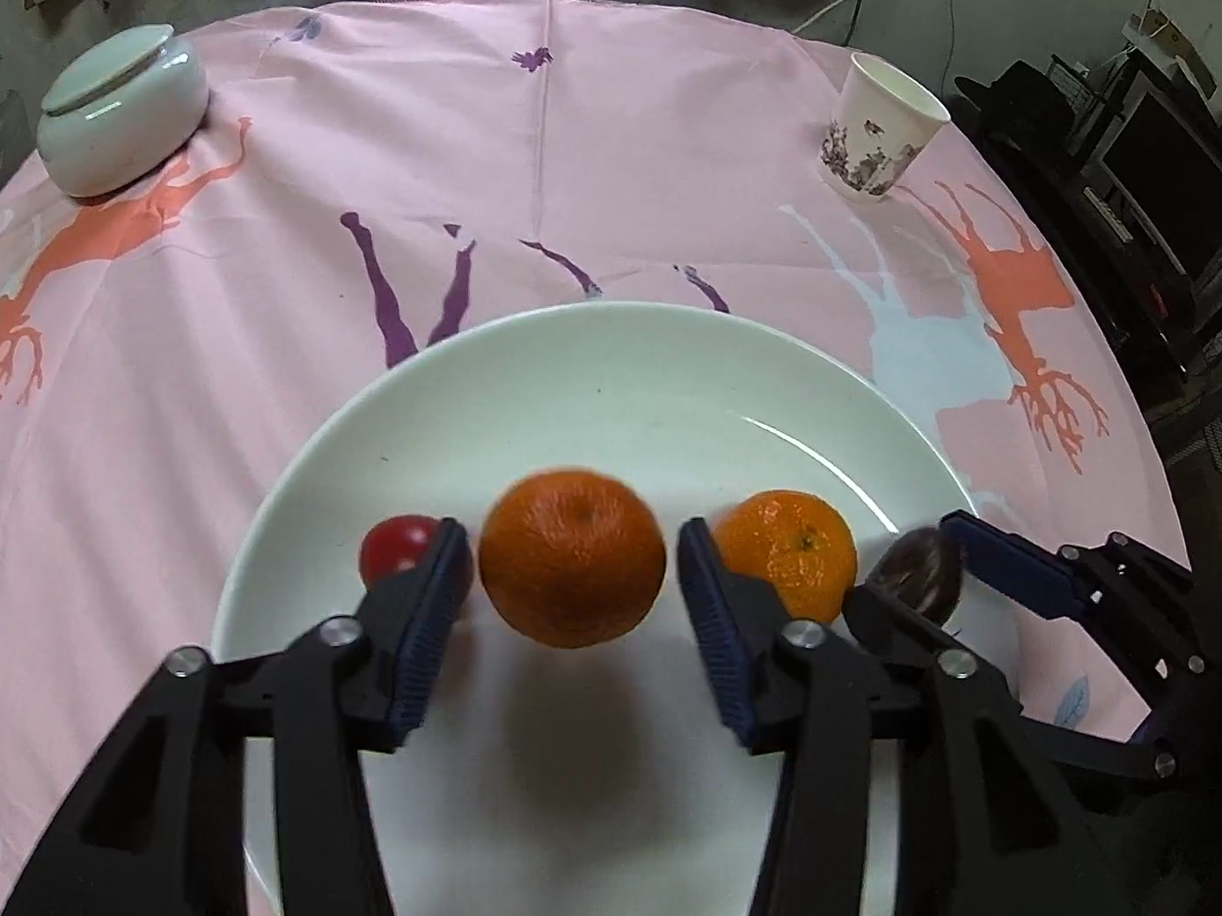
[request] Does a 9.3 centimetres opening suffice to grasp the large orange at (572, 557) across its width? Answer yes or no.
[reply] yes
[request] Which one is farther, camera-wise: the large orange at (572, 557) or the pink patterned tablecloth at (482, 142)?
[reply] the pink patterned tablecloth
[request] Which has more distance from the camera: the small red fruit or the white plate?
[reply] the white plate
[request] The printed paper cup and the smaller orange at (786, 555): which is further from the camera?
[reply] the printed paper cup
